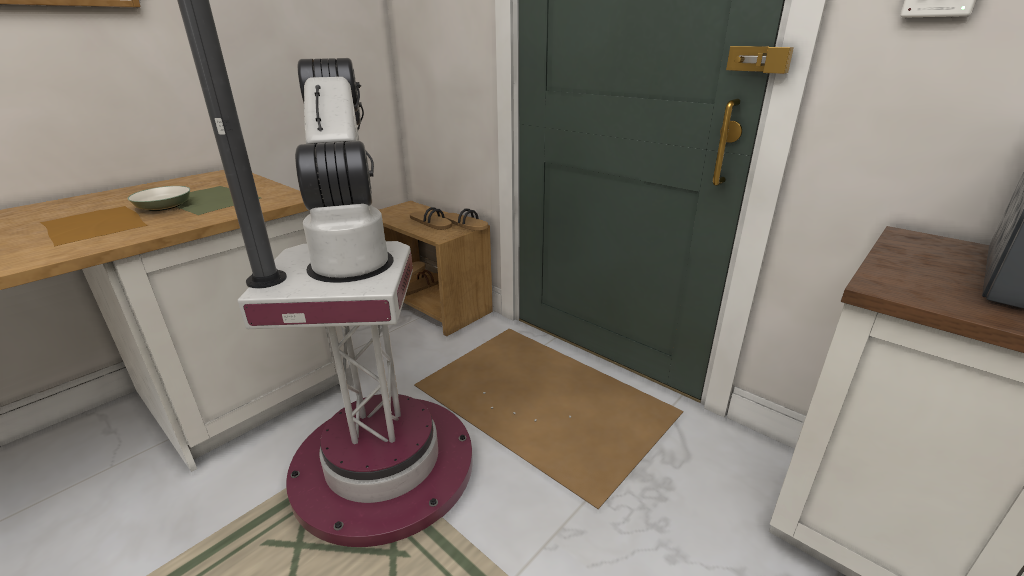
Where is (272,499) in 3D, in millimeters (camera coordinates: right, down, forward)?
(-705, 622, 1460)

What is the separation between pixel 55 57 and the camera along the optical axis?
149.3cm

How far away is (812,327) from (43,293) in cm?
244.1

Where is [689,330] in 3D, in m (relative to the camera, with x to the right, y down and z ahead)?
(0.625, 0.150, 1.747)

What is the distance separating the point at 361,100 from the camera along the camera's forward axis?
2.261 meters

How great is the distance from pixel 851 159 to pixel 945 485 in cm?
76.7

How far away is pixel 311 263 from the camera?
47.66 inches

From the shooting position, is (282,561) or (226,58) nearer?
(282,561)

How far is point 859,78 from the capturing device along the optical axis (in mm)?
1190

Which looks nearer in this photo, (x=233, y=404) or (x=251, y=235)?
(x=251, y=235)

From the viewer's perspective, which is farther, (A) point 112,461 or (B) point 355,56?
(B) point 355,56

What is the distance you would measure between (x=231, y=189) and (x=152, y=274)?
0.451 metres

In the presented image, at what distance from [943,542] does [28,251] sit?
2135mm

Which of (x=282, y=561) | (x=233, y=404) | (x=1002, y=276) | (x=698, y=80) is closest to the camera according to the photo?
(x=1002, y=276)

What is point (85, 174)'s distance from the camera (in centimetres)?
162.5

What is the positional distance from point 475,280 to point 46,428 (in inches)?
64.77

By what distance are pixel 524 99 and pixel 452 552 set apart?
5.049ft

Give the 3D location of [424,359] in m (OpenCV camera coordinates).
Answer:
(-0.368, 0.301, 2.086)

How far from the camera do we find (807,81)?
1262mm

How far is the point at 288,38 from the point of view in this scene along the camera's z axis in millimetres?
1955

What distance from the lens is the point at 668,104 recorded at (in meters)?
1.520

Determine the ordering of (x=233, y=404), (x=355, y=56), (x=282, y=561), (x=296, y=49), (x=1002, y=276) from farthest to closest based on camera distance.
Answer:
(x=355, y=56) > (x=296, y=49) > (x=233, y=404) > (x=282, y=561) > (x=1002, y=276)

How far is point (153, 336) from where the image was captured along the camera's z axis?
134.4cm
